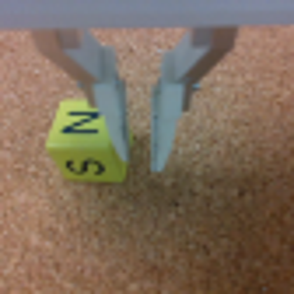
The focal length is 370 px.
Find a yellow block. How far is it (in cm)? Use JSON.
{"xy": [78, 141], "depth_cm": 18.6}
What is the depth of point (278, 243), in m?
0.179
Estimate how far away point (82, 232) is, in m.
0.196
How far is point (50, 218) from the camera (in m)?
0.204
